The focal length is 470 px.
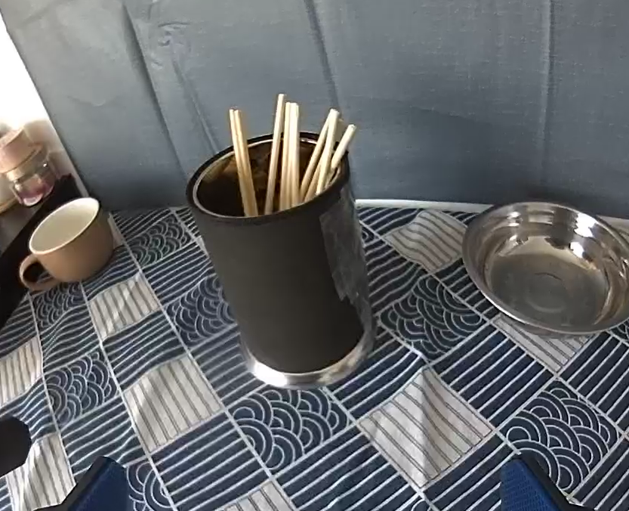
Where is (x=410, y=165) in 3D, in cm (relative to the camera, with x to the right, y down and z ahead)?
(10.1, -9.7, 48.2)

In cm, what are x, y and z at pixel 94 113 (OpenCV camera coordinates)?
(-27.4, -18.8, 52.5)

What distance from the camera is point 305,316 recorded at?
1.053 ft

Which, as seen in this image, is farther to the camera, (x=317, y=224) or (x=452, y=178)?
(x=452, y=178)

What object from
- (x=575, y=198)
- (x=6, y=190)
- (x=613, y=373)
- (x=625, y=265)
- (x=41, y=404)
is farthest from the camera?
(x=6, y=190)

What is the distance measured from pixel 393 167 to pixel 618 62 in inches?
10.30

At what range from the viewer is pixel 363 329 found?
1.200 ft

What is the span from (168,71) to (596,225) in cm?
46.6

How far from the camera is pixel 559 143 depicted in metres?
0.408

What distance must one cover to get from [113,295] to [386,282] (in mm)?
300

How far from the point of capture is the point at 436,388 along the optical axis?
0.343 m

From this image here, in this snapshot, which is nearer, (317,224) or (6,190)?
(317,224)

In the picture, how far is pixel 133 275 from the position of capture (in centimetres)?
51.6

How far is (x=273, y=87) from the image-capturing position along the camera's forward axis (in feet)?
1.493

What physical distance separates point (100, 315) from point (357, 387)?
0.976 feet

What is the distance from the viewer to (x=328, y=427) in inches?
13.14

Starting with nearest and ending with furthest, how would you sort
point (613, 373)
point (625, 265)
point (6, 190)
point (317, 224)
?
point (317, 224) → point (613, 373) → point (625, 265) → point (6, 190)

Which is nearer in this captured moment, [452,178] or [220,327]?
[220,327]

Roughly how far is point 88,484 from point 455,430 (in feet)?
0.941

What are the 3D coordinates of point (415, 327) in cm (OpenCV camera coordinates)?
(8.7, 6.0, 38.9)

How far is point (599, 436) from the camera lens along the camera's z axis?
283 mm

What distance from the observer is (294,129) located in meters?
0.326

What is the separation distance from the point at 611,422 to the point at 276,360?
0.893 feet
